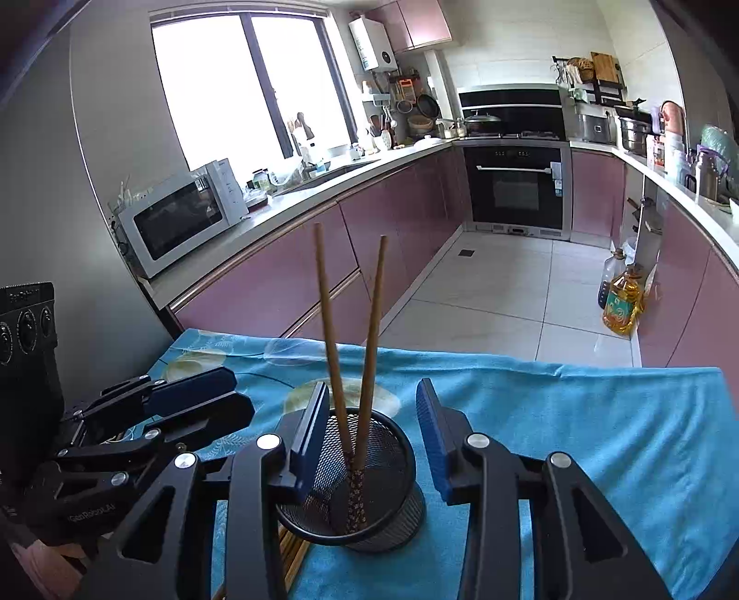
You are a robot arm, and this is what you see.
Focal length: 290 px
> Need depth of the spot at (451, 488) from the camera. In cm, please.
6.2 cm
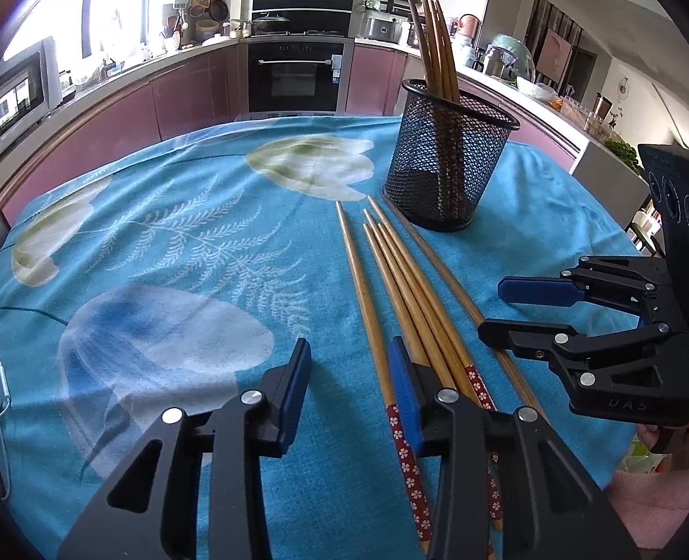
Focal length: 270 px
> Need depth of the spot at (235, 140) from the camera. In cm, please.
24.4 cm
